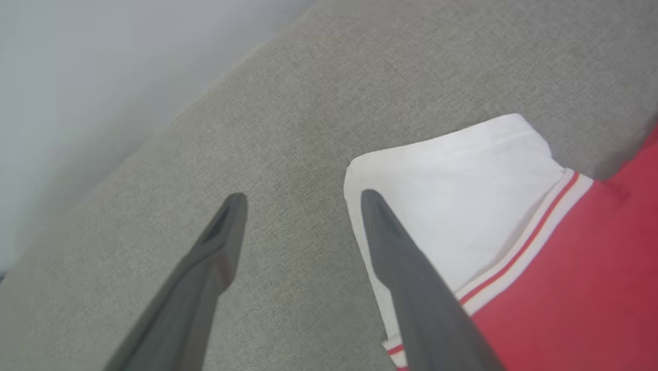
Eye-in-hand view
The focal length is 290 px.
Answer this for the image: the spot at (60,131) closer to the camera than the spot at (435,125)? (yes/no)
No

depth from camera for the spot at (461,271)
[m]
0.197m

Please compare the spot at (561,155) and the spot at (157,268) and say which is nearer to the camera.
The spot at (561,155)

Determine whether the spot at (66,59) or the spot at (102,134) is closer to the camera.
The spot at (66,59)

